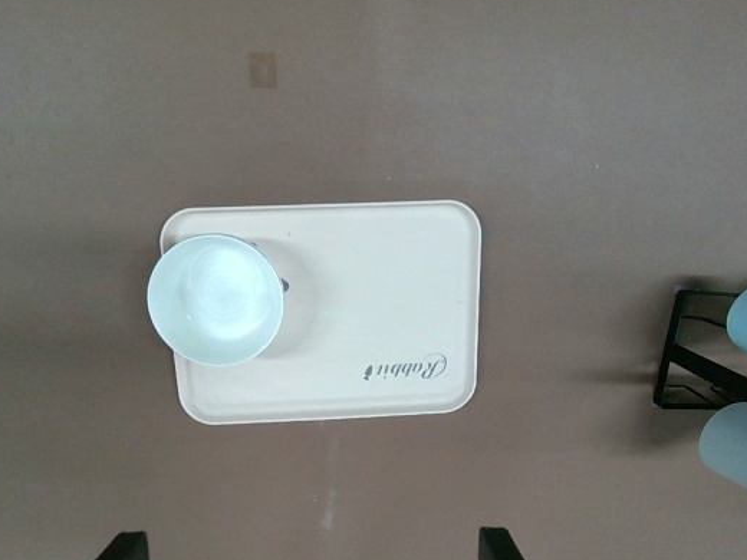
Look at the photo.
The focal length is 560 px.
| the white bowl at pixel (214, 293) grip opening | 4.6 inches |
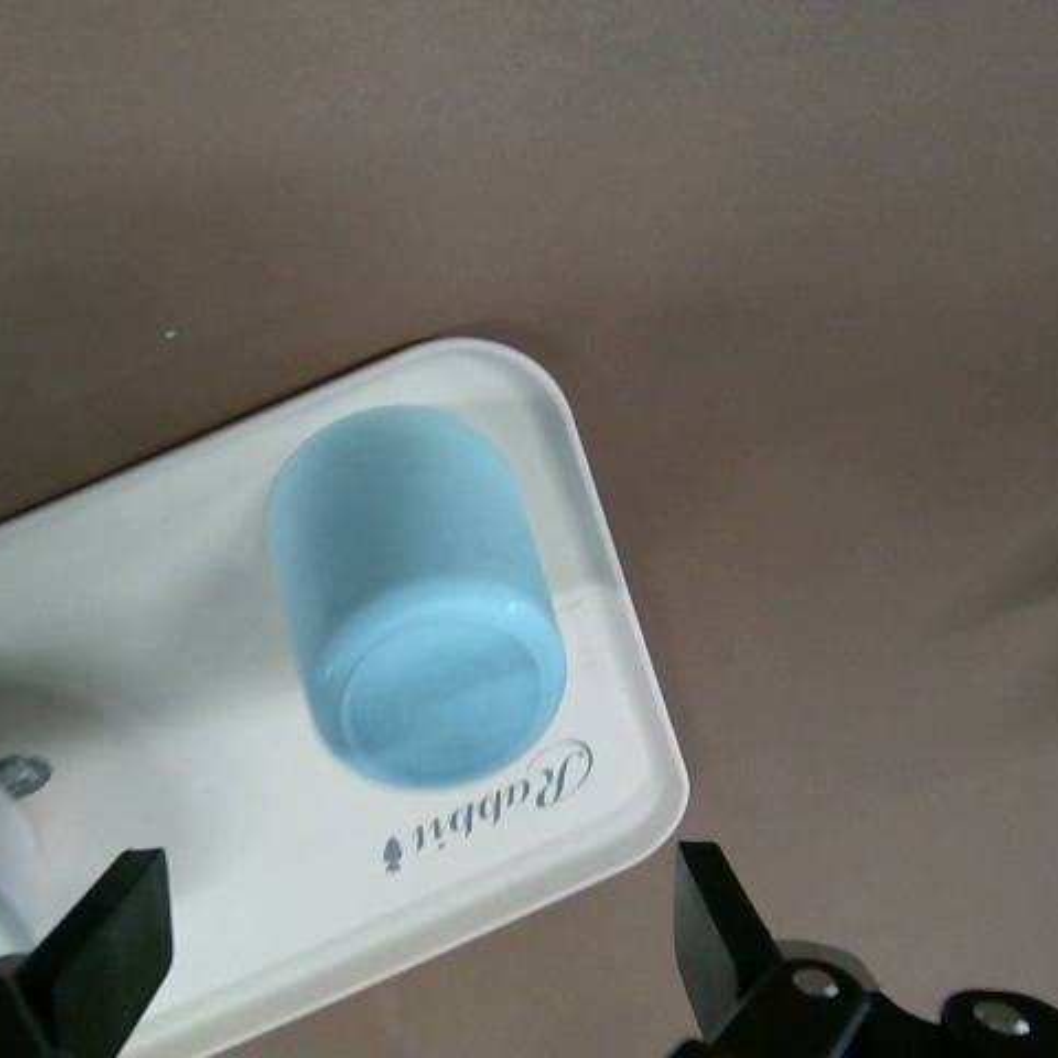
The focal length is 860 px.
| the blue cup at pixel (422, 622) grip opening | 2.3 inches |
